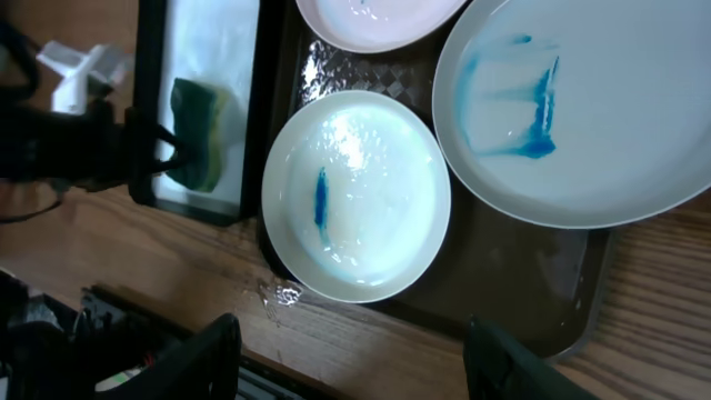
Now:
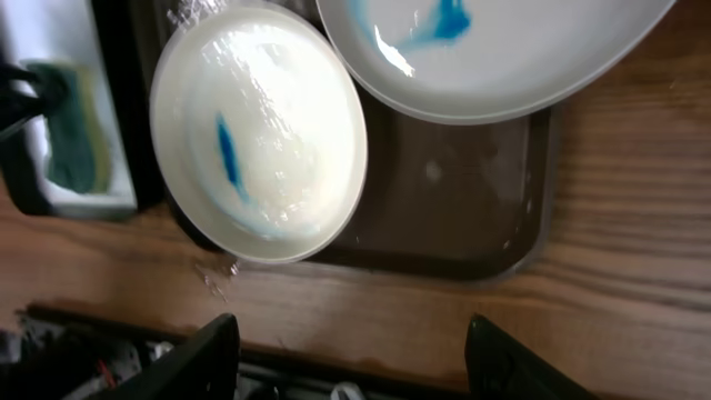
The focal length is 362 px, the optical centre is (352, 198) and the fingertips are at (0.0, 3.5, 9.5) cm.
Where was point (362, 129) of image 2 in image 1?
[447, 207]
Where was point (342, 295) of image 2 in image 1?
[390, 345]
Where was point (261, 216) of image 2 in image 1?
[334, 257]
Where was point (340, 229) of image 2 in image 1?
[406, 287]
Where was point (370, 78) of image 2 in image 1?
[461, 170]
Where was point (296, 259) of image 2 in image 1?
[358, 303]
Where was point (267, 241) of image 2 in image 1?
[332, 280]
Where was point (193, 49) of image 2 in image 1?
[320, 114]
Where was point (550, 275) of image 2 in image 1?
[586, 370]
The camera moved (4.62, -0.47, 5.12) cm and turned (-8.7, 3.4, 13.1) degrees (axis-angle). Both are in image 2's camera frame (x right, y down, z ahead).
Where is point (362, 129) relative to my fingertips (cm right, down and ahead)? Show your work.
Match in image 1: (447, 207)
Lens distortion: small
Corrected for the turn = (447, 207) rotated by (8.7, -3.4, -13.1) degrees = (419, 133)
Shift in x = 419 - 362 = 57 px
Pixels from centre = 419 - 352 = 67 px
Depth = (focal length * move right - pixels from centre * move ahead) / shift = (362 * 4.62 - 67 * 5.12) / 57 = (1672.44 - 343.04) / 57 = 1329.4 / 57 = 23.3 cm
Right of the camera = (x - centre x) * depth / focal length = (362 - 352) * 23.3 / 362 = 0.6 cm
Down from the camera = (y - centre y) * depth / focal length = (129 - 198) * 23.3 / 362 = -4.4 cm
Offset = (right, down, depth) - fingertips = (0.6, -4.4, 23.3) - (0.0, 3.5, 9.5) = (0.6, -7.9, 13.8) cm
Between the fingers? no
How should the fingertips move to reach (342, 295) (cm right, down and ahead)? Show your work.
Match in image 1: (390, 345)
Lens distortion: small
Corrected for the turn = (390, 345) rotated by (8.7, -3.4, -13.1) degrees = (392, 275)
Shift in x = 392 - 342 = 50 px
Pixels from centre = 392 - 352 = 40 px
Depth = (focal length * move right - pixels from centre * move ahead) / shift = (362 * 4.62 - 40 * 5.12) / 50 = (1672.44 - 204.8) / 50 = 1467.64 / 50 = 29.4 cm
Right of the camera = (x - centre x) * depth / focal length = (342 - 352) * 29.4 / 362 = -0.8 cm
Down from the camera = (y - centre y) * depth / focal length = (295 - 198) * 29.4 / 362 = 7.9 cm
Offset = (right, down, depth) - fingertips = (-0.8, 7.9, 29.4) - (0.0, 3.5, 9.5) = (-0.8, 4.4, 19.9) cm
Between the fingers? no
